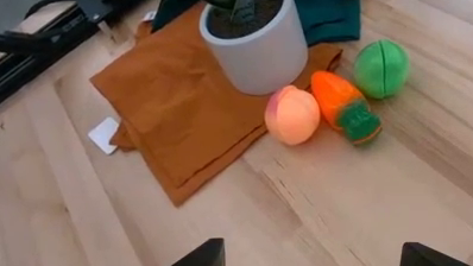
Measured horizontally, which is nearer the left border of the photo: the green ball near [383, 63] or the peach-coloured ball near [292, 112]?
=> The peach-coloured ball
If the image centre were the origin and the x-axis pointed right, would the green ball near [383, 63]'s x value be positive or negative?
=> Positive
